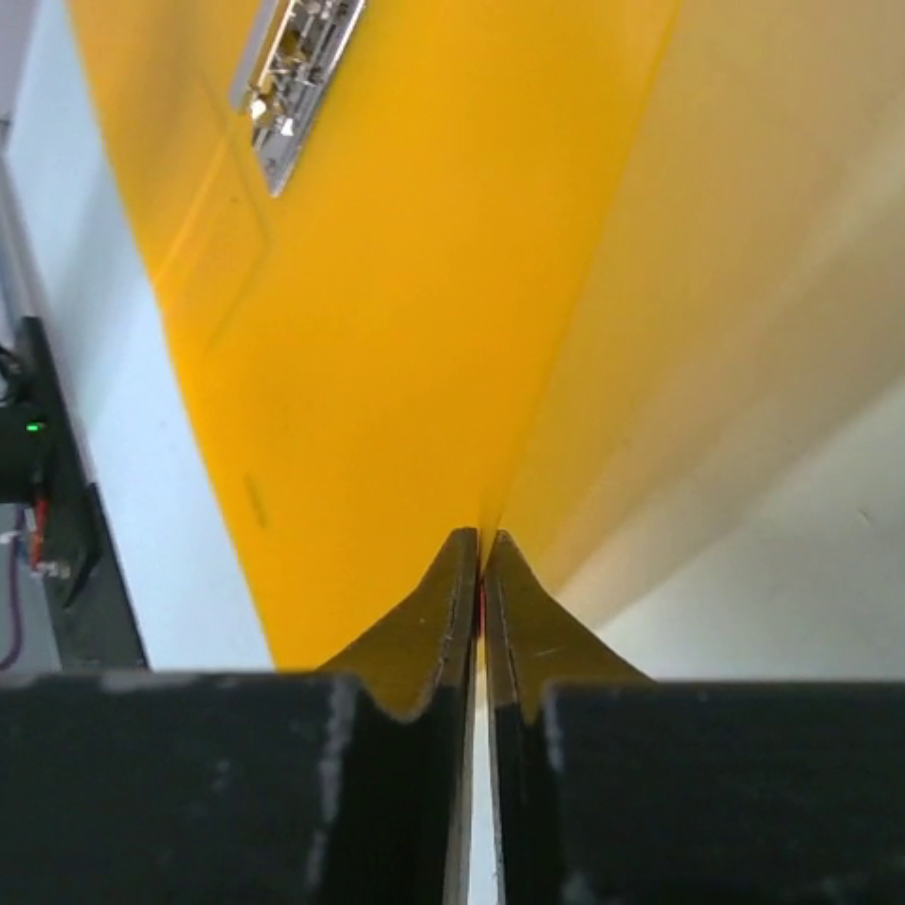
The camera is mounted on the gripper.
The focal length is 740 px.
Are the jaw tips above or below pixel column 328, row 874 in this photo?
above
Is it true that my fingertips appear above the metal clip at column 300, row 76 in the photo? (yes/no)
no
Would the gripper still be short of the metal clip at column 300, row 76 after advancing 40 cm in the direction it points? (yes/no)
no
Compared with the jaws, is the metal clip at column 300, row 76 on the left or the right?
left
